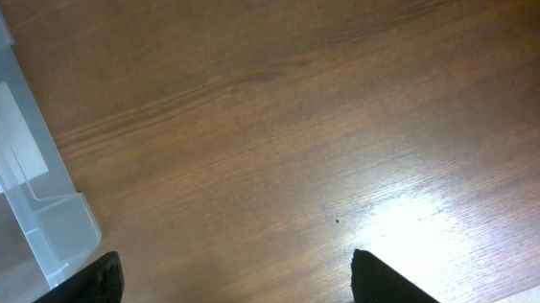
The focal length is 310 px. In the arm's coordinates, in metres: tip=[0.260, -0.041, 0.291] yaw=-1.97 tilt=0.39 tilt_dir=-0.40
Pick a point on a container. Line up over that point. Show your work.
Container: pixel (23, 260)
Going straight down, the gripper lands at: (231, 174)
Gap right in the image: about -0.270 m
Gap up in the image: about -0.115 m
Image right, in the arm's axes = (cos(yaw), sin(yaw)) = (cos(-1.97), sin(-1.97)) = (-0.389, -0.921)
Image up, in the arm's axes = (-sin(yaw), cos(yaw)) = (0.921, -0.389)
Move = gap right * image right + gap up * image up = -0.270 * (-0.389, -0.921) + (-0.115) * (0.921, -0.389) = (-0.001, 0.293) m
Goal = tip + move = (0.260, -0.041) + (-0.001, 0.293) = (0.259, 0.252) m
Distance to move = sqrt((-0.001)^2 + 0.293^2) = 0.293 m
Lined up already (within 0.02 m)? 0.293 >= 0.02, so no
